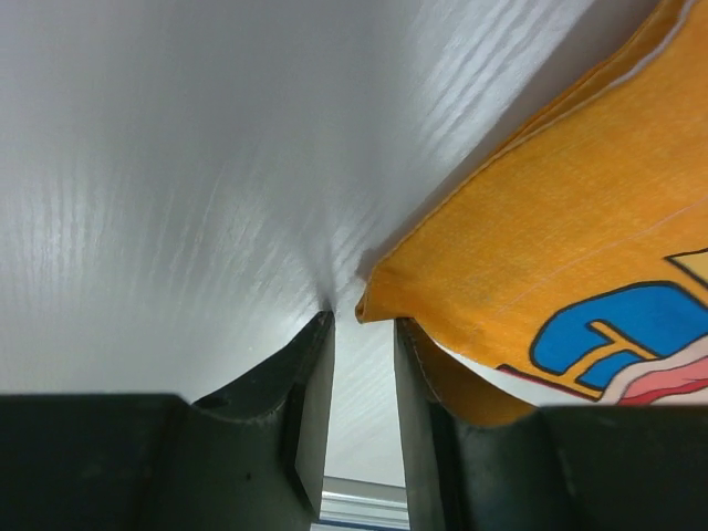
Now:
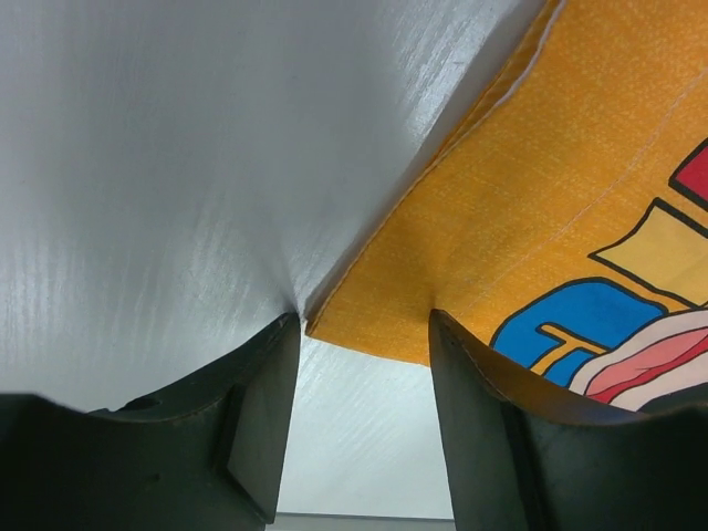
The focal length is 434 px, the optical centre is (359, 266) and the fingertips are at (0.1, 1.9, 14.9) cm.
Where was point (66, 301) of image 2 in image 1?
[102, 253]
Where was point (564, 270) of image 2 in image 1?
[634, 270]
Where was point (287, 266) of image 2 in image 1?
[330, 241]
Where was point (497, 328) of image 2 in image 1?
[546, 319]
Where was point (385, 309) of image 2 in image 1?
[432, 288]
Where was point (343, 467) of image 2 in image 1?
[361, 437]
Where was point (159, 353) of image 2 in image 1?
[190, 316]
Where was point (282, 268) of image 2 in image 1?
[324, 247]
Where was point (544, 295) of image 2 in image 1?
[605, 294]
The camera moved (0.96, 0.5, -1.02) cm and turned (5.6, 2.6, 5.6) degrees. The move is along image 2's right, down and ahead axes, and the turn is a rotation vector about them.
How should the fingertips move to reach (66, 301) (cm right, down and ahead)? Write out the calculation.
Match in image 1: (102, 253)
Lens distortion: small
With the camera's turn undone = (102, 253) rotated by (-5.6, -2.6, -5.6) degrees = (75, 323)
Disparity in y = 323 - 301 = 22 px
Pixels from centre = 323 - 266 = 57 px
Depth = (focal length × move down - pixels from centre × move ahead) / disparity = (434 × 0.5 - 57 × (-1.02)) / 22 = (217 - (-58.14)) / 22 = 275.14 / 22 = 12.5 cm
Right of the camera ≈ -8.6 cm
Down from the camera ≈ 1.0 cm
Offset = (right, down, depth) - fingertips = (-8.6, 1.0, 12.5) - (0.1, 1.9, 14.9) = (-8.7, -0.9, -2.4) cm
Between the fingers? no
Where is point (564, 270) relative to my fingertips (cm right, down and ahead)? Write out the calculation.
Match in image 1: (634, 270)
Lens distortion: small
With the camera's turn undone = (634, 270) rotated by (-5.6, -2.6, -5.6) degrees = (609, 287)
Disparity in x = 609 - 564 = 45 px
Pixels from centre = 609 - 359 = 250 px
Depth = (focal length × move right - pixels from centre × move ahead) / disparity = (434 × 0.96 - 250 × (-1.02)) / 45 = (416.64 - (-255)) / 45 = 671.64 / 45 = 14.9 cm
Right of the camera = (x - centre x) × depth / focal length = (564 - 359) × 14.9 / 434 = 7.0 cm
Down from the camera = (y - centre y) × depth / focal length = (270 - 266) × 14.9 / 434 = 0.1 cm
Offset = (right, down, depth) - fingertips = (7.0, 0.1, 14.9) - (0.1, 1.9, 14.9) = (6.9, -1.8, 0.0) cm
Between the fingers? no
